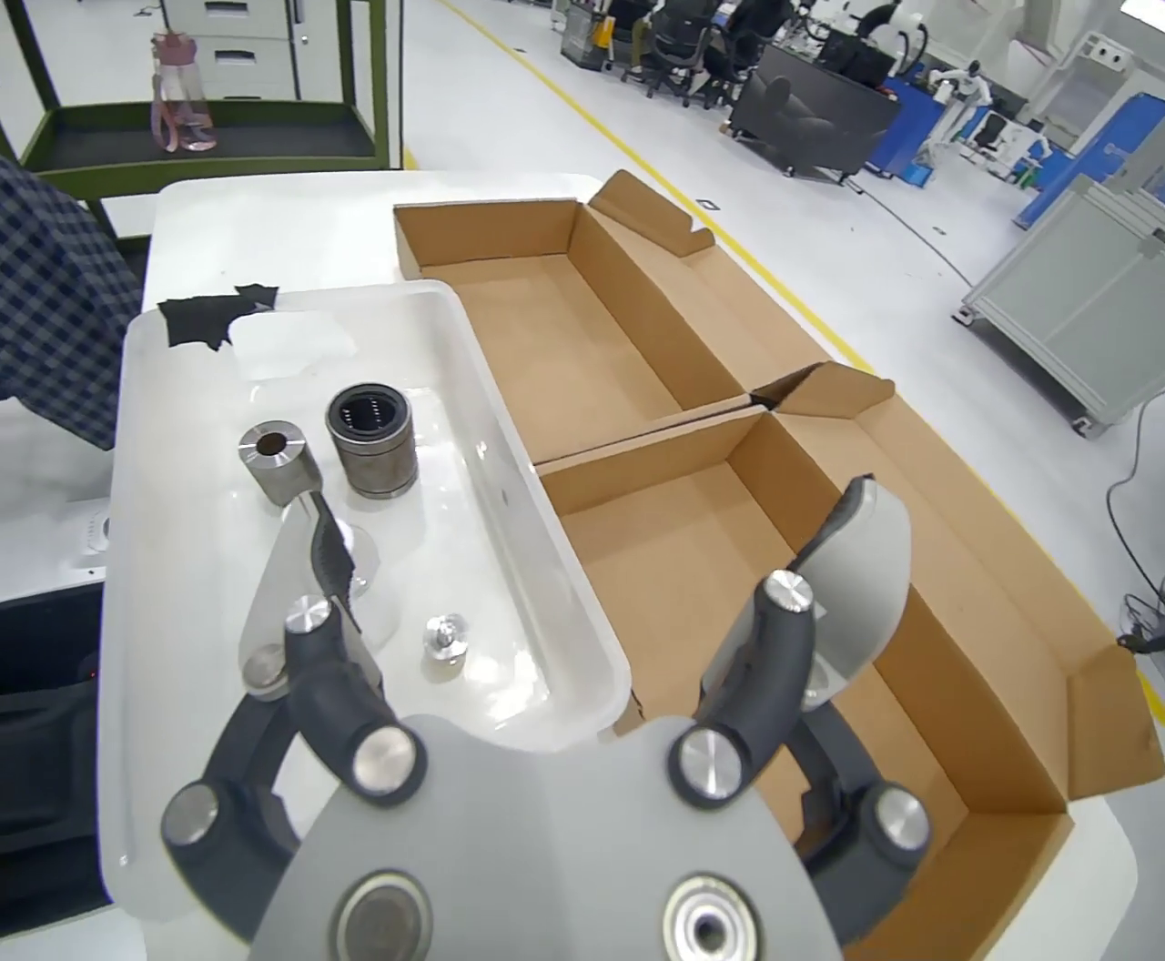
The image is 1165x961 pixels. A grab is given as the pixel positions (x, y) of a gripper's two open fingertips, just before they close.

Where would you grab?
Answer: [[317, 450], [428, 430]]

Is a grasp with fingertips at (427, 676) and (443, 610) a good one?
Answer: Yes

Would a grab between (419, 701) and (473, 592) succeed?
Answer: No

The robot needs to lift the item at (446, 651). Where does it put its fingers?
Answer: [[439, 601], [456, 689]]

